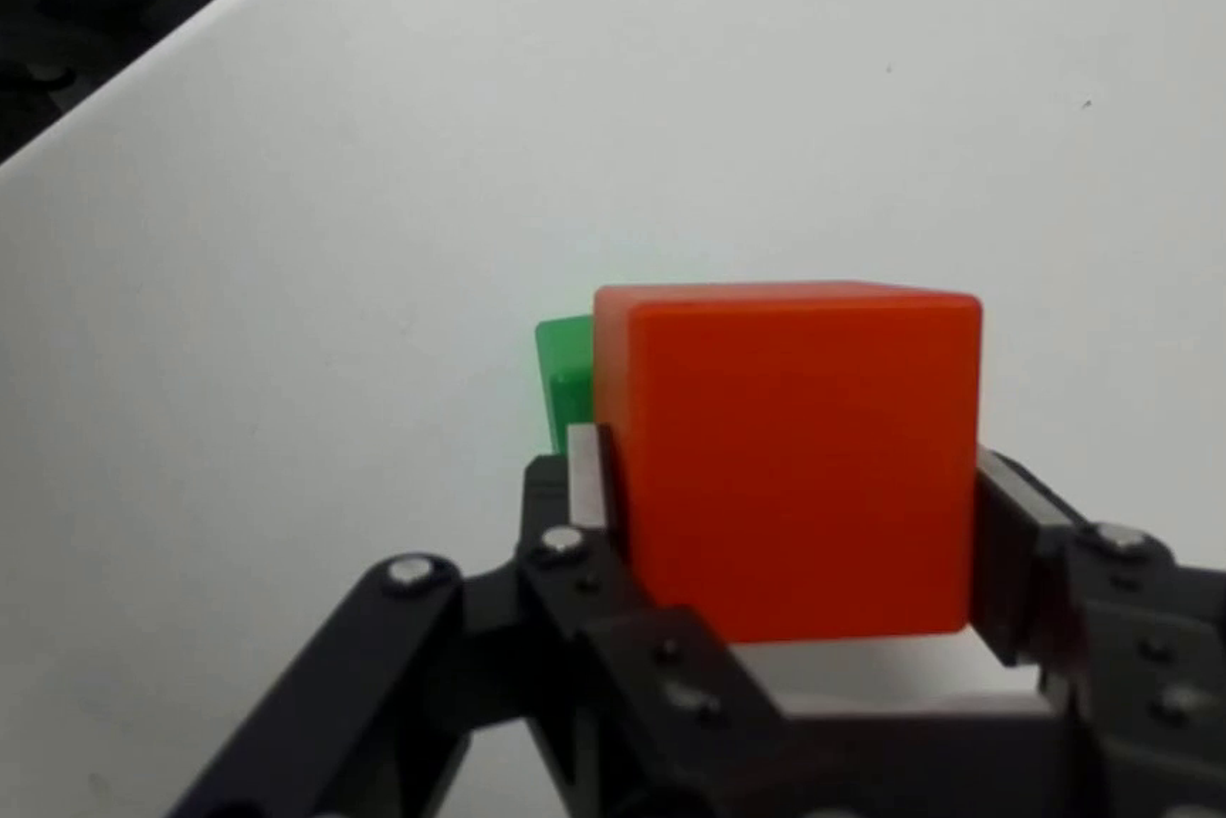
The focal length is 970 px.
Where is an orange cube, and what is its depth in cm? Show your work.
Position in the image: (786, 391)
Edges: (617, 462), (974, 462)
Size in the image = 974 - 617 = 357 px
Real size ≈ 5.3 cm
Distance from the camera = focal length * real size / size in the image = 970 * 5.3 / 357 = 14.4 cm
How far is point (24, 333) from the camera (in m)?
0.22
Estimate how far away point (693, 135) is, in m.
0.22
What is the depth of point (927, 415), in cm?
14.4
